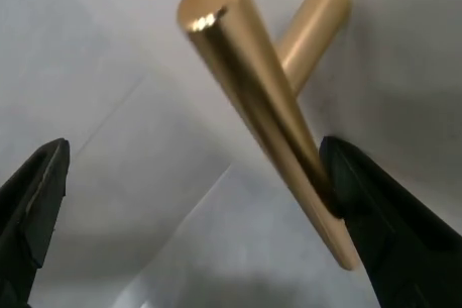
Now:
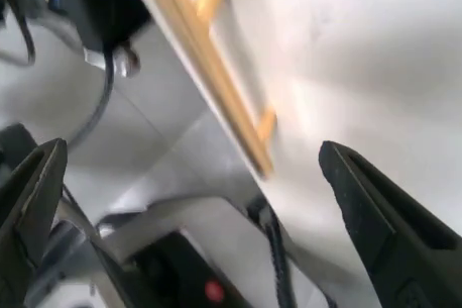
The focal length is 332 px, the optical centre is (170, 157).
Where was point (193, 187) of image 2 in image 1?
[197, 291]
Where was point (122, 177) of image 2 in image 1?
[119, 278]
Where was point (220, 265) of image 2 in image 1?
out of view
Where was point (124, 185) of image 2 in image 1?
[122, 285]
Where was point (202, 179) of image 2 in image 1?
[207, 281]
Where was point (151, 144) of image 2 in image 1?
[149, 241]
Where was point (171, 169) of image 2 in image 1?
[173, 266]
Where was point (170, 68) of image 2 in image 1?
[162, 162]
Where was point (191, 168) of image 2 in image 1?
[194, 266]
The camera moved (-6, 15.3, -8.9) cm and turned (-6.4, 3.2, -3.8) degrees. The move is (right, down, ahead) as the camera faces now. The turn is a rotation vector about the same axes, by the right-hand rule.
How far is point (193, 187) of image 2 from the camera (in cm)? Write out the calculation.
Match in image 1: (197, 291)
Lens distortion: small
With the camera's turn undone = (197, 291) rotated by (6.4, -3.2, 3.8) degrees = (170, 250)
Disparity in y = 250 - 187 = 63 px
Pixels from centre = 250 - 157 = 93 px
Depth = (focal length * move down - pixels from centre * move ahead) / disparity = (332 * 15.3 - 93 * (-8.9)) / 63 = (5079.6 - (-827.7)) / 63 = 5907.3 / 63 = 93.8 cm
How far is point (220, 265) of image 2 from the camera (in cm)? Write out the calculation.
Match in image 1: out of view, so can't triangulate
Depth ~ 53.4 cm
